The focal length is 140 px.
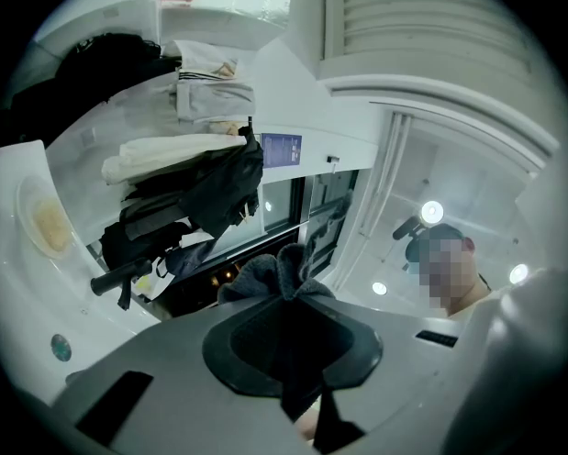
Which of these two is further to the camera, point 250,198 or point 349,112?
point 349,112

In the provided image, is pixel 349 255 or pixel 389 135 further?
pixel 349 255

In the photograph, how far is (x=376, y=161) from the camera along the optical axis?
2645 mm

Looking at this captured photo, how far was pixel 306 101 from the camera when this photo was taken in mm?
1024

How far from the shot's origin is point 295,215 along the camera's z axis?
2.345m

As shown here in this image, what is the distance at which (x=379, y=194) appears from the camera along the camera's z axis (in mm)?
2955

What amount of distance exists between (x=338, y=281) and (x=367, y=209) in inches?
122.80

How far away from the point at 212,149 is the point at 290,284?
69.5cm

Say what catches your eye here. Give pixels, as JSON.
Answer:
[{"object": "cloth", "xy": [277, 275]}]

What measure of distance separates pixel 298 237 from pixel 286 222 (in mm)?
385

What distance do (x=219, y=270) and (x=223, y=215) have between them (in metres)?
1.354

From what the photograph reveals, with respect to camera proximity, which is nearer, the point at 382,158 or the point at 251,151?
the point at 251,151

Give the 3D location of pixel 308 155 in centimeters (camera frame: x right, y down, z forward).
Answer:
(26.8, -78.5, 139.3)

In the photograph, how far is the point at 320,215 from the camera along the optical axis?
290.7cm

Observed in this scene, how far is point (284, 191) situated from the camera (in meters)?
2.031

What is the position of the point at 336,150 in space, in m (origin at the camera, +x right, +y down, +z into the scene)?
(0.693, -1.021, 1.637)

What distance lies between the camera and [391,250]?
11.122ft

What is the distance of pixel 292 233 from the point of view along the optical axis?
2392mm
